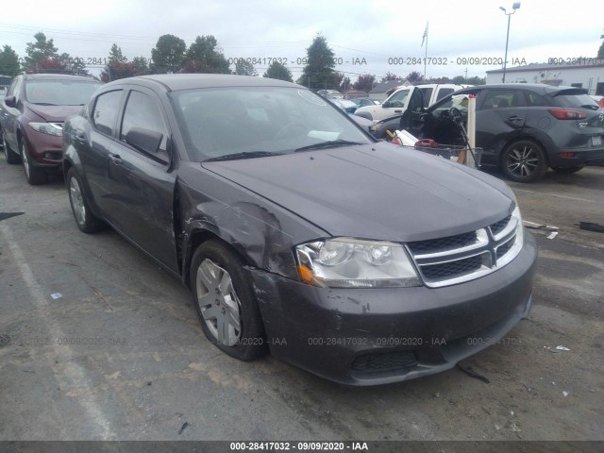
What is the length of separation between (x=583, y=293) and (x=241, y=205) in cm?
287

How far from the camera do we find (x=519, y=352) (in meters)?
3.01

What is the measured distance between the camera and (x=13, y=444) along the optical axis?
232 cm

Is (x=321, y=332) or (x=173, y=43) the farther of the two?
(x=173, y=43)

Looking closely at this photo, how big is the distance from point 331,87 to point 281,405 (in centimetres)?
4747

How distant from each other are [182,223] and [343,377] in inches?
56.6

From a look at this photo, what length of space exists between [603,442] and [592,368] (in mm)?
653

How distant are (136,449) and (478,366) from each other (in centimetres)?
190

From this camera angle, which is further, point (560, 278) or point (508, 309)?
point (560, 278)

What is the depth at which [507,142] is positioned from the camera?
8.34 metres

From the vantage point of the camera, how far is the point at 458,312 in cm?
232

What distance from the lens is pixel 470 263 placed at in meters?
2.49

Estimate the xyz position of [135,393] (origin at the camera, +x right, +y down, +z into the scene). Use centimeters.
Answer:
(-90, 90, 267)

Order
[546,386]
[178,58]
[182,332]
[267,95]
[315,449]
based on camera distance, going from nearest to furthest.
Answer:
[315,449] → [546,386] → [182,332] → [267,95] → [178,58]

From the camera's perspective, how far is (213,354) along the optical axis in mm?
3016

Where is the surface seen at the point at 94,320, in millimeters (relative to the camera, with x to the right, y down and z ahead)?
(-1462, 663, 3475)

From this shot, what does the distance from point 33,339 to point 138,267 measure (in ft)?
4.17

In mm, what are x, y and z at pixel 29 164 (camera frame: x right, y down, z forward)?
(-4179, -949, 7555)

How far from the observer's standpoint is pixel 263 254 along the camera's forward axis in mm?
2465

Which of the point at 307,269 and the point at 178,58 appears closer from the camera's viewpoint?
the point at 307,269

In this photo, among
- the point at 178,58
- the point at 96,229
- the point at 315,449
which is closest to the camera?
the point at 315,449

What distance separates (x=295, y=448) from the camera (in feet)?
7.48

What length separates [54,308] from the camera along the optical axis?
367cm
